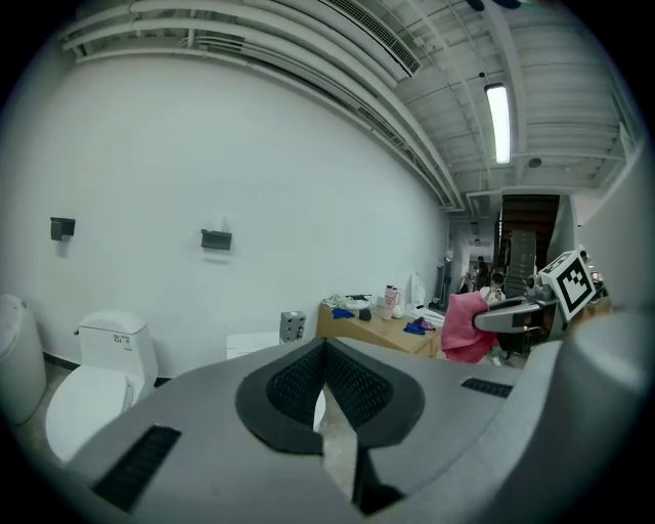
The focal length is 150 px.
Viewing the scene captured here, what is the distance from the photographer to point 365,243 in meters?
1.396

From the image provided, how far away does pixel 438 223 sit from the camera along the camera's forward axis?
2475 mm

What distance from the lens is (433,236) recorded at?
92.73 inches

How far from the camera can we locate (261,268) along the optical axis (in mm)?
912

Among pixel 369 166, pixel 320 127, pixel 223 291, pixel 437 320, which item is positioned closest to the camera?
pixel 223 291

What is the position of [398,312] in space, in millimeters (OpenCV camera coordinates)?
(529, 354, 1018)

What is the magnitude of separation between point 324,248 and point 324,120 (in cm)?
109.2

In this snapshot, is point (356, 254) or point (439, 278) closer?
point (356, 254)

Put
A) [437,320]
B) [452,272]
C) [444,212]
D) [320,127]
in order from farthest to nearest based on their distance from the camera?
[452,272] > [444,212] > [437,320] > [320,127]

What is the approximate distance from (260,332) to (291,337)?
0.651 m

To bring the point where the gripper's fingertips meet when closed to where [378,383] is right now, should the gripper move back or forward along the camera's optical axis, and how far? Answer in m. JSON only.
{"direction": "back", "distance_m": 0.055}

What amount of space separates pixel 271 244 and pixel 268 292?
308 mm

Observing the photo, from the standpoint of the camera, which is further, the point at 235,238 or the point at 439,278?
the point at 439,278

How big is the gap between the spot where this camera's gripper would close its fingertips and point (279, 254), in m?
0.916

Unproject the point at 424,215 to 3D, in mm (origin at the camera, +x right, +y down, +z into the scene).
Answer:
(1525, -737, 2076)

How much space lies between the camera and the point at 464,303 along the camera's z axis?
200 millimetres

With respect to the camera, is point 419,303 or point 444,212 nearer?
point 419,303

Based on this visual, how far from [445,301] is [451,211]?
1.784 m

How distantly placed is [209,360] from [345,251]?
126.7 cm

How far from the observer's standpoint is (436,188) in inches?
80.30

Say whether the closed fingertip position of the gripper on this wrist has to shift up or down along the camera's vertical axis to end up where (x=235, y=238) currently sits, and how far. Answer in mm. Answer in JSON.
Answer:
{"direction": "up", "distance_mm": 194}

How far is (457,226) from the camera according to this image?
10.435 ft

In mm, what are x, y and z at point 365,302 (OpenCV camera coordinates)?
(342, 326, 1241)

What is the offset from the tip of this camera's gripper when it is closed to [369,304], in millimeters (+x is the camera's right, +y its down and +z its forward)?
(371, 293, 1134)

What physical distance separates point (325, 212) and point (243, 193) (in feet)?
1.922

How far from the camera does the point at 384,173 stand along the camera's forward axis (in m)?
1.470

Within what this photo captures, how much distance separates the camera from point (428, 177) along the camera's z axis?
6.224ft
